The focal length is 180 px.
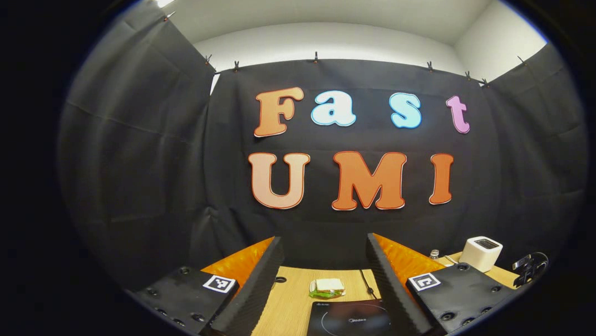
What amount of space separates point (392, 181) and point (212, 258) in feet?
3.20

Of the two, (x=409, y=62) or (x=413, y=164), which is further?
(x=409, y=62)

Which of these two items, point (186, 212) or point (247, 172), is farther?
point (247, 172)

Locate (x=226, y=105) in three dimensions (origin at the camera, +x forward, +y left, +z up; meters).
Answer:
(0.920, 0.426, 0.400)

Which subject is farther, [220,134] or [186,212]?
[220,134]

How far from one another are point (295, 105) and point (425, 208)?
2.881ft

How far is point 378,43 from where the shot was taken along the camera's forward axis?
1156mm

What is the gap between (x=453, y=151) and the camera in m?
0.64

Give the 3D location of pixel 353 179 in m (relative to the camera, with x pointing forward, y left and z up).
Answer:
(0.741, -0.239, -0.057)

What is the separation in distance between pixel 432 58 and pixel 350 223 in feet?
5.94

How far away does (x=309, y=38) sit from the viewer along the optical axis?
4.443 ft

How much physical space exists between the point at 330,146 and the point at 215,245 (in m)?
0.82

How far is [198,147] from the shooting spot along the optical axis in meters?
0.82

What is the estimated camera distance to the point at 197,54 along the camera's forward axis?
2.445ft

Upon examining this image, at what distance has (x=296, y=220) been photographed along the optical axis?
0.79 metres

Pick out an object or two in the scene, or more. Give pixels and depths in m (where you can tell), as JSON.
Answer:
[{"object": "cooktop", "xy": [351, 324]}, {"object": "table", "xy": [291, 303]}, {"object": "sandwich", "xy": [327, 287], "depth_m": 0.532}]

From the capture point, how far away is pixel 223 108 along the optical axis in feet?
3.00

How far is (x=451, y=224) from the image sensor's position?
1.978 ft
